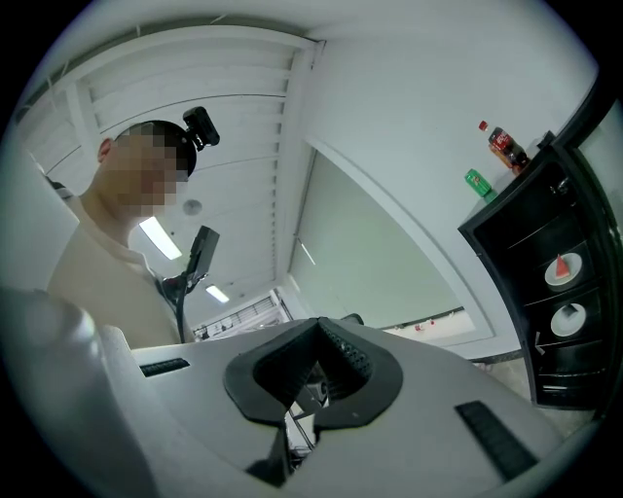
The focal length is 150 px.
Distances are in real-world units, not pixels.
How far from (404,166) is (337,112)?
729 mm

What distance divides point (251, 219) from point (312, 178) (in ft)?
4.026

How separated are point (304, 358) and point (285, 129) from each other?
1943 millimetres

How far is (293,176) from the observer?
1785 mm

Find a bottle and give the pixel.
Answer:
[505, 146]

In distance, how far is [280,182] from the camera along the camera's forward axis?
1.907 m

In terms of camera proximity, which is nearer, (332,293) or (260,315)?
(332,293)

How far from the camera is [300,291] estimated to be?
3.745m

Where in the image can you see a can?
(477, 182)

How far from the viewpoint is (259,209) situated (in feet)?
7.373

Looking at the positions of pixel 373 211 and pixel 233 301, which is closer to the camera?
pixel 373 211

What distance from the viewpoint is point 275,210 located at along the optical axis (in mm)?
2404

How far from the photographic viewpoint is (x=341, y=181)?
56.94 inches

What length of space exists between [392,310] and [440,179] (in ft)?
4.433

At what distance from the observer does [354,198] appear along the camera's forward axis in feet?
4.556

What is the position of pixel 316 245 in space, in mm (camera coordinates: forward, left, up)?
(2289, 44, 52)

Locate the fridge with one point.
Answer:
(527,255)

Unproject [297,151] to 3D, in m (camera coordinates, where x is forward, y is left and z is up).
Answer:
(1.539, 0.264, 1.155)

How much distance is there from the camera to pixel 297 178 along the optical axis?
1.830 m

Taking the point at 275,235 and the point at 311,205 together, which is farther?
the point at 275,235
